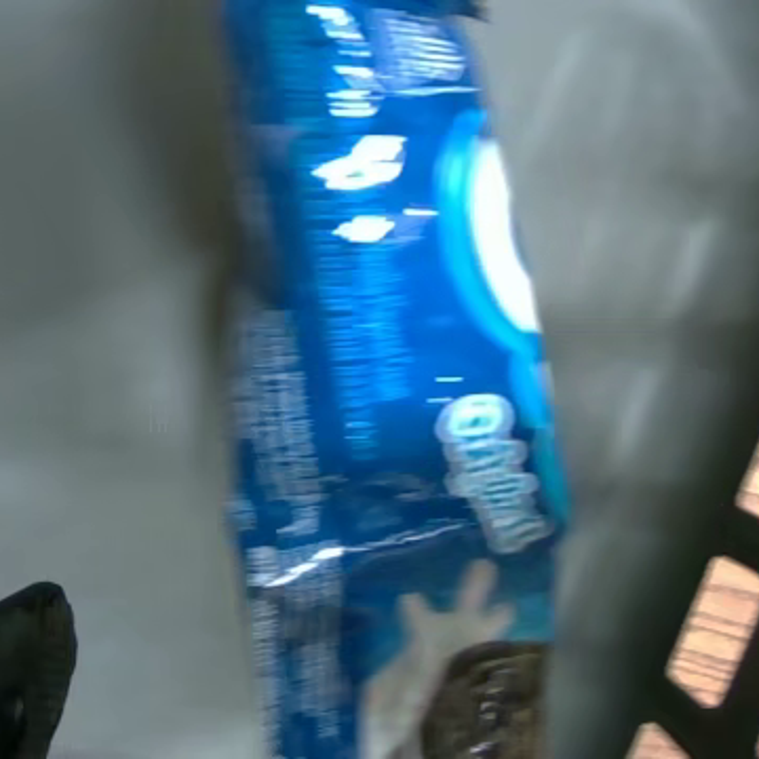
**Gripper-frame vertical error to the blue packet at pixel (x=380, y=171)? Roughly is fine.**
Move 6 centimeters up.

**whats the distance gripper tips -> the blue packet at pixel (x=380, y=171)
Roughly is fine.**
6 centimeters in a straight line.

